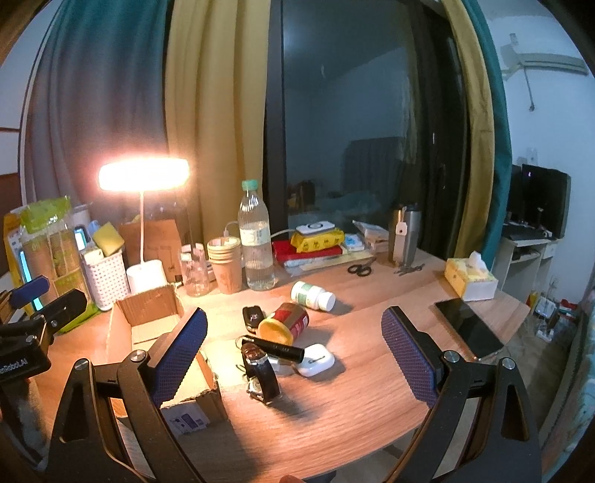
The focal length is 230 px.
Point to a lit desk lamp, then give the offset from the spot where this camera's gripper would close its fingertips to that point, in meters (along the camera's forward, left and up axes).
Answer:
(145, 175), offset (0.166, 0.236, 0.144)

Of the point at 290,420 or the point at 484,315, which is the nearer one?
the point at 290,420

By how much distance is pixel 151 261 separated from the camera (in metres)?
0.458

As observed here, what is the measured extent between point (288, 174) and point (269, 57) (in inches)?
15.77

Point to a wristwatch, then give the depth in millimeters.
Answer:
(260, 372), 218 millimeters

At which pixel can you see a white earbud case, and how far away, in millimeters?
(315,359), 272 millimeters

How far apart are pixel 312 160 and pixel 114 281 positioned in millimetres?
692

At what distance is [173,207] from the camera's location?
0.541 meters

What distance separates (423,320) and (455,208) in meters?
0.880

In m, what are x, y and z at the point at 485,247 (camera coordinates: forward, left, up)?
(0.767, -0.863, -0.020)

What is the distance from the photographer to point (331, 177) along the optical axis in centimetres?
81.2

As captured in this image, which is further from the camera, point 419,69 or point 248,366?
point 419,69

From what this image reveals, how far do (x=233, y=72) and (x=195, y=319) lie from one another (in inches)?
24.90

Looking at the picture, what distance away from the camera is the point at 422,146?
0.967m

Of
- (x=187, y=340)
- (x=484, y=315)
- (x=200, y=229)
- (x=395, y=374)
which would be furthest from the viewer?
(x=200, y=229)

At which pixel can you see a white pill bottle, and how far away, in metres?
(311, 295), 0.400 metres

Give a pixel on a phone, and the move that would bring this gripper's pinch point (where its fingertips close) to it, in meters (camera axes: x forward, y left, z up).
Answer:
(469,327), offset (0.155, -0.295, -0.106)

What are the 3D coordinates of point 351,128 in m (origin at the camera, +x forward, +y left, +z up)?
(0.800, -0.224, 0.449)

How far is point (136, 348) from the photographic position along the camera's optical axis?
286 millimetres

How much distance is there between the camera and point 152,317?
356mm

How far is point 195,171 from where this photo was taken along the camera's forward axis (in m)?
0.547

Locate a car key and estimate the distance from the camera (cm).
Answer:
(253,316), 37.6 cm

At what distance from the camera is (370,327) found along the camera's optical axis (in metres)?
0.352
